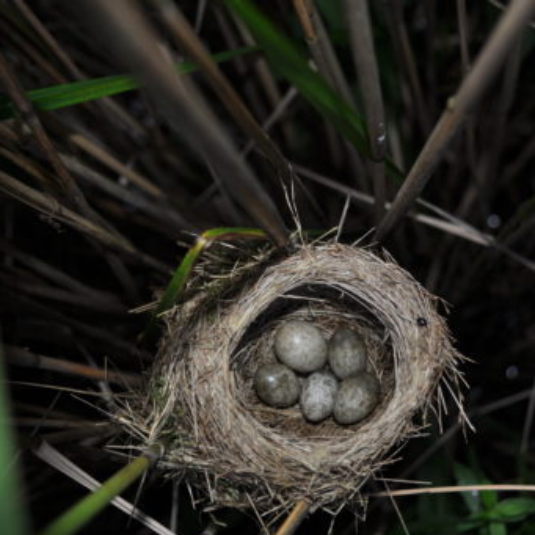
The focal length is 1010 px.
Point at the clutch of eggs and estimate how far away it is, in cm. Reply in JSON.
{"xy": [320, 380], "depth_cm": 38.8}
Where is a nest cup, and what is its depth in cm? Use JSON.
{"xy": [281, 438], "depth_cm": 32.8}
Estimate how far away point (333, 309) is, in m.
0.395
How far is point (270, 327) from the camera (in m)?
0.391
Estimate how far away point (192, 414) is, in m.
0.306
